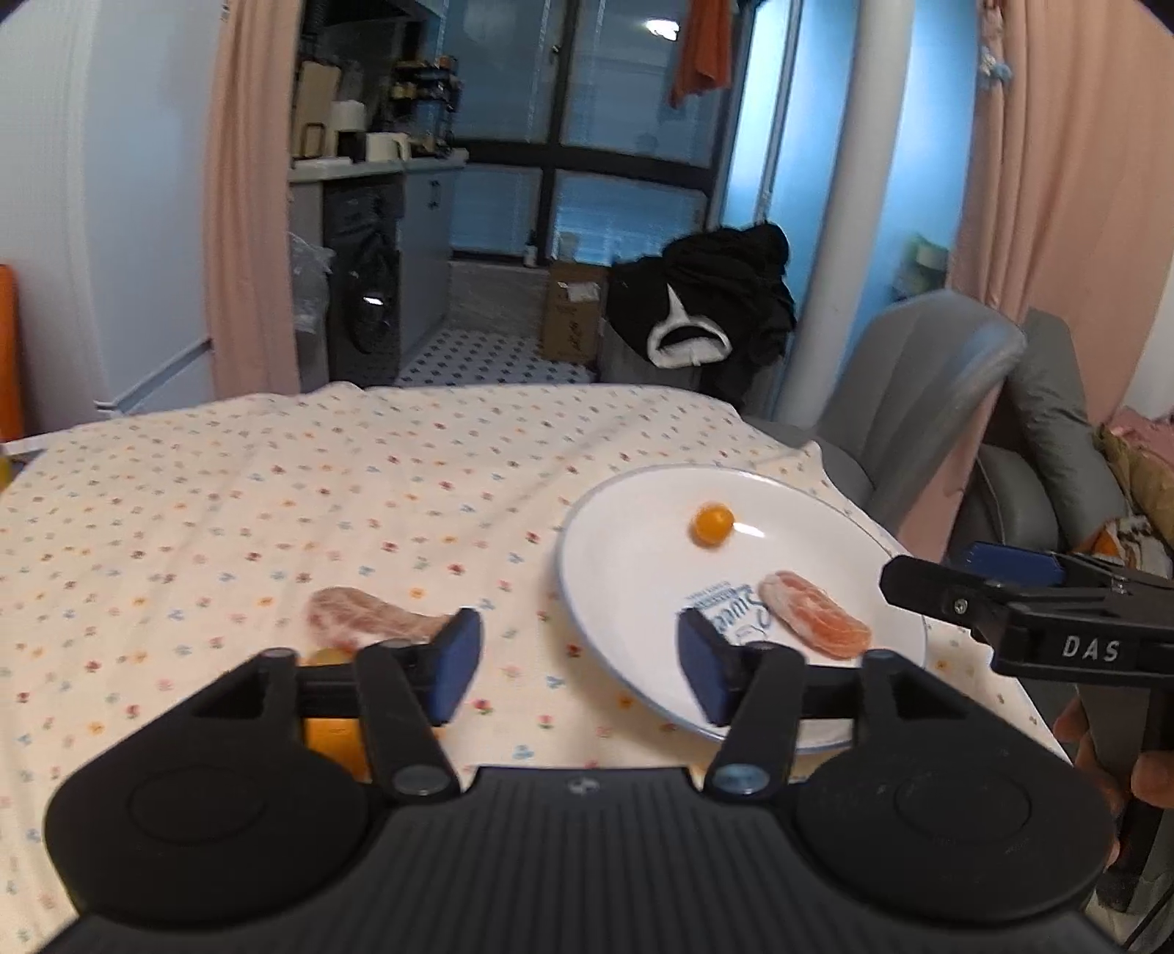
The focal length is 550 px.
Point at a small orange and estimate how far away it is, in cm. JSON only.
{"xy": [711, 525], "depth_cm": 32.4}
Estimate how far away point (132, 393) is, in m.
0.719
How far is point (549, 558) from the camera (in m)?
0.317
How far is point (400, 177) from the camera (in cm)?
167.6
